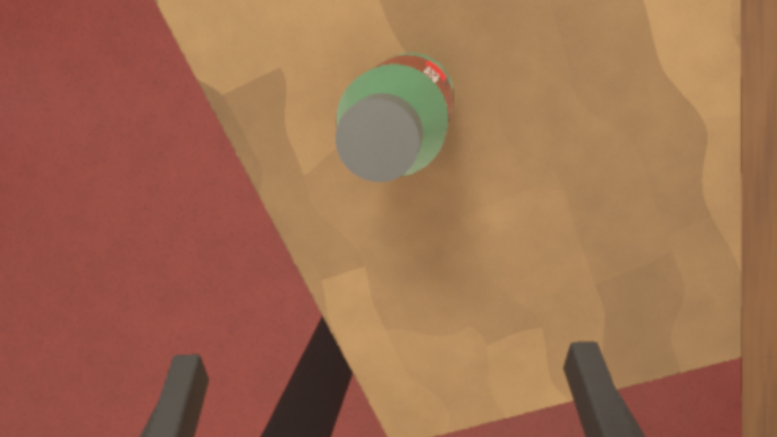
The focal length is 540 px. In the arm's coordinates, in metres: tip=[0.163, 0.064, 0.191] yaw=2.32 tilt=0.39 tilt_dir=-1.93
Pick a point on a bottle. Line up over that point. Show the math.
Bottle: pixel (394, 117)
Spot straight below the gripper: (439, 156)
Error right in the image ≈ -0.009 m
Error up in the image ≈ 0.041 m
Image right, in the arm's axes = (cos(yaw), sin(yaw)) = (cos(2.32), sin(2.32)) = (-0.681, 0.732)
Image up, in the arm's axes = (-sin(yaw), cos(yaw)) = (-0.732, -0.681)
Move = error right * image right + error up * image up = -0.009 * (-0.681, 0.732) + 0.041 * (-0.732, -0.681) = (-0.024, -0.035) m
New position = tip + move = (0.163, 0.064) + (-0.024, -0.035) = (0.139, 0.029) m
Length of the move = sqrt((-0.024)^2 + (-0.035)^2) = 0.042 m
Lined up to begin with (within 0.02 m)? 0.042 >= 0.02, so no
